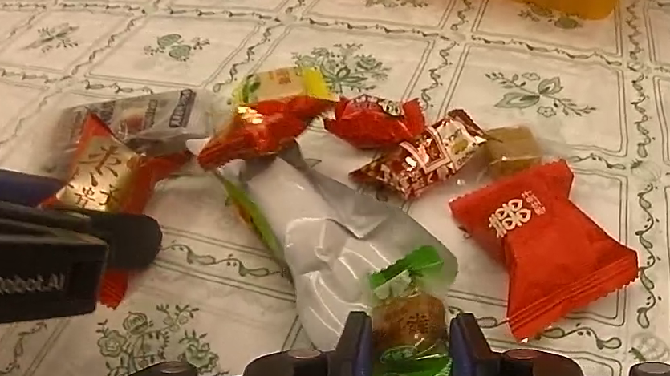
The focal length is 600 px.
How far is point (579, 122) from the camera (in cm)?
26.3
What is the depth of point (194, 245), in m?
0.212
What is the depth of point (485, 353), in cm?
10.3
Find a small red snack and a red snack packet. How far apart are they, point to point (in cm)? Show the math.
Small red snack: at (261, 127), depth ≈ 19.7 cm
Red snack packet: at (561, 260), depth ≈ 17.9 cm
Offset in the image plane ≈ 10.5 cm
Depth offset = 19.7 − 17.9 = 1.8 cm
Straight-line distance = √(offset in the image plane² + depth offset²) = √(10.5² + 1.8²) = 10.7 cm
